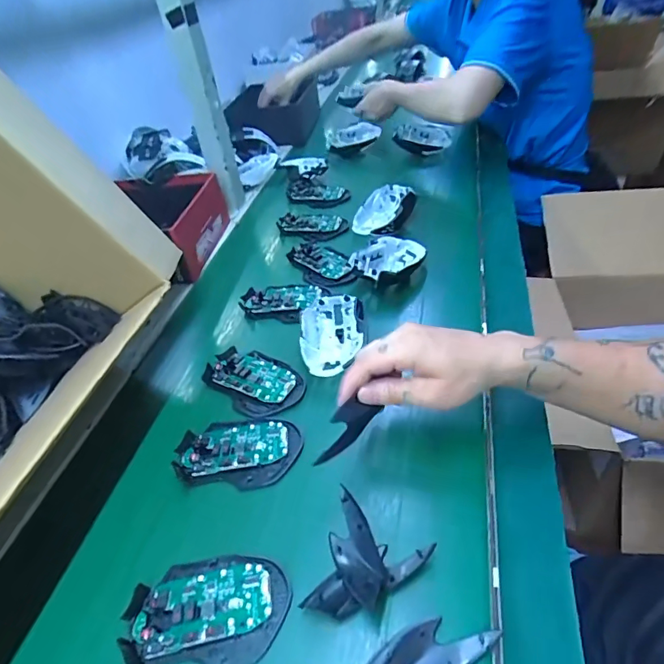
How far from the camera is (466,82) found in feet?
2.29

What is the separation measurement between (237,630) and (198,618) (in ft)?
0.10

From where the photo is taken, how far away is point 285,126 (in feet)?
3.29

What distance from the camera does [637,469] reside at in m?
0.52

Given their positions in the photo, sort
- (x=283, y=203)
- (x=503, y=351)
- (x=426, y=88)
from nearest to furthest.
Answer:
(x=503, y=351) → (x=426, y=88) → (x=283, y=203)

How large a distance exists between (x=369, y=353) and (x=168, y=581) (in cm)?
23.4

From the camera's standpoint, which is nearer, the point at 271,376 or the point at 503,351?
the point at 503,351

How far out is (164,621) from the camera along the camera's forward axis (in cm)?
32.2

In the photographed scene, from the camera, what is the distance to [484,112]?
31.14 inches

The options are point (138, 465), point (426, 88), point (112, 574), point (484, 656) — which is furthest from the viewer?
point (426, 88)

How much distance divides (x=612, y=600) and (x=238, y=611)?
0.30 m

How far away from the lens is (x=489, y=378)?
358 millimetres

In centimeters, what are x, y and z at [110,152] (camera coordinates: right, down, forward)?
(-46.1, -37.3, 93.8)

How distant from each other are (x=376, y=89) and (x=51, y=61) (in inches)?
22.74

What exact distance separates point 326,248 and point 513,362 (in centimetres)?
37.9

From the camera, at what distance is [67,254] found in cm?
45.6

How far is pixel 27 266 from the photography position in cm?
48.1

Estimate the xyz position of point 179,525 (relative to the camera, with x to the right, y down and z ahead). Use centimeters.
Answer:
(-16.2, 20.5, 47.8)

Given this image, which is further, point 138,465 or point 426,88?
point 426,88

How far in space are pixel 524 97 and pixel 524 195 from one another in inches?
8.14

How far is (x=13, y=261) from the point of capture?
0.48m

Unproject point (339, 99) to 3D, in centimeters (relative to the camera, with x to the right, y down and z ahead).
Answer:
(1.6, -49.6, 96.0)

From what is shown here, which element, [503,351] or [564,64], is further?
[564,64]
